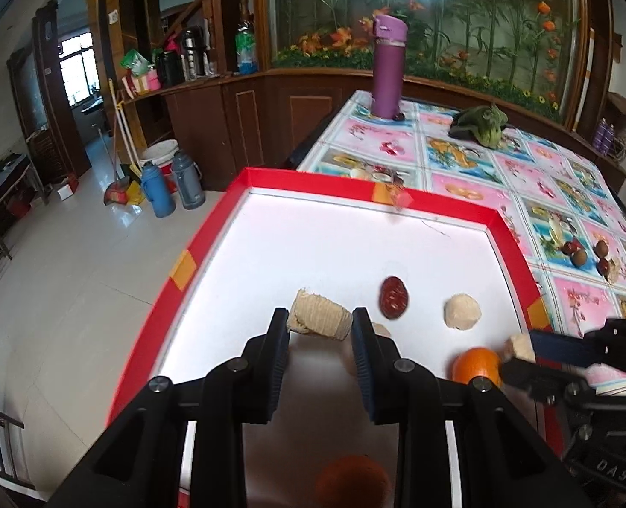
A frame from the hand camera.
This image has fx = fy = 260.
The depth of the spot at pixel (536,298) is 141mm.
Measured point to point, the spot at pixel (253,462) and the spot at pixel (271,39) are 1518mm apart.
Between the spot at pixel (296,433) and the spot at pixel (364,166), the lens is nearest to the spot at pixel (296,433).
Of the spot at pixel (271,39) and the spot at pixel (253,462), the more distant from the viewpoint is the spot at pixel (271,39).
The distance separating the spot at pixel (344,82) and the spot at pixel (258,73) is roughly 437mm.
